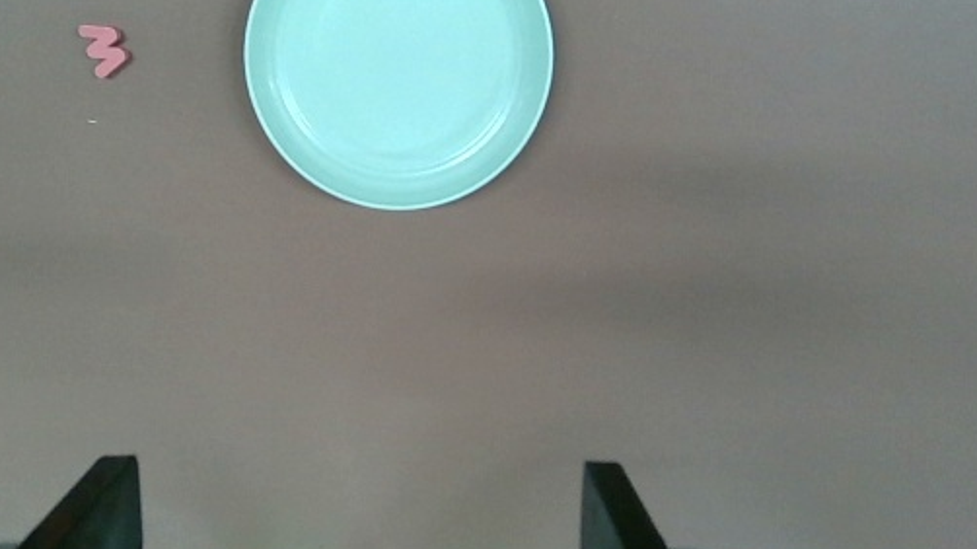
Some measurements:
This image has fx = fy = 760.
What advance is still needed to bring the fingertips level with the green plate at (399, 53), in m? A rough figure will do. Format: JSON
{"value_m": 0.35}
